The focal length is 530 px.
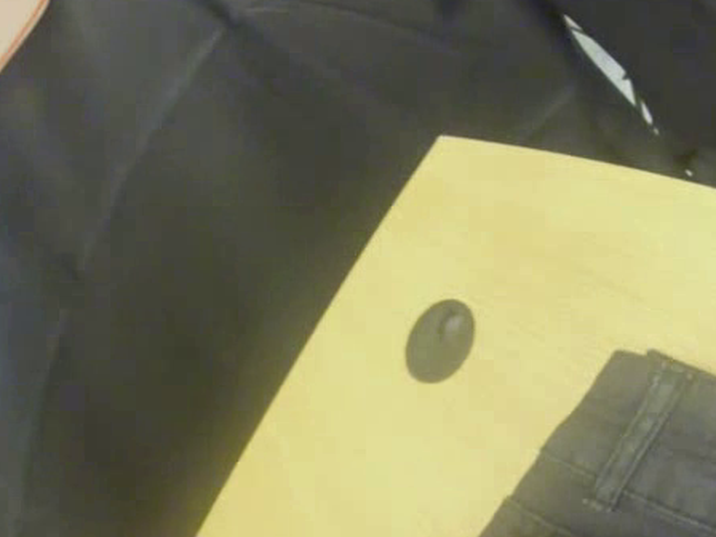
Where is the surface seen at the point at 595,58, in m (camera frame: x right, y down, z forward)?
(0.265, -0.292, 0.511)

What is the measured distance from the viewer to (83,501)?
1.469 ft

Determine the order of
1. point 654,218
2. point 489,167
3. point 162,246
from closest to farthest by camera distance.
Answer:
1. point 654,218
2. point 489,167
3. point 162,246

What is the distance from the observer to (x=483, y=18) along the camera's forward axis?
0.48 metres

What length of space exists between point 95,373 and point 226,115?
11.47 inches

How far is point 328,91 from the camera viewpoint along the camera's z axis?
47.8cm

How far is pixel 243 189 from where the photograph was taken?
46.9cm

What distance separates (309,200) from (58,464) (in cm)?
40.0

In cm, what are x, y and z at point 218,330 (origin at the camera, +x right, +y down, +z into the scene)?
(-13.8, 6.5, 48.5)

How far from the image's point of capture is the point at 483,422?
8.99 inches

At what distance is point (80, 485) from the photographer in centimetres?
44.1

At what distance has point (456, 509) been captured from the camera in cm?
21.3

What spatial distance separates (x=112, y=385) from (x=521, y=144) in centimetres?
54.1

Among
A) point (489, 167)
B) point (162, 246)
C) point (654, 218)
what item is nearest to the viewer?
point (654, 218)

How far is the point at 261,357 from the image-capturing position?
51.2 centimetres

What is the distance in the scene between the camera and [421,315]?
306 millimetres

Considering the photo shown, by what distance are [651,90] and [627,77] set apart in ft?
0.12

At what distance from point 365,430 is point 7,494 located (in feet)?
1.42

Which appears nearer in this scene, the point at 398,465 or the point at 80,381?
the point at 398,465

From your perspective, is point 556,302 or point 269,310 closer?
point 556,302

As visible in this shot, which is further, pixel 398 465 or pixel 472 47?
pixel 472 47

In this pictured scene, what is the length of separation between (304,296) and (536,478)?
1.210ft

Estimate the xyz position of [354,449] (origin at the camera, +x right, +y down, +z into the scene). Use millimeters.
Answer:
(-4, 125, 295)
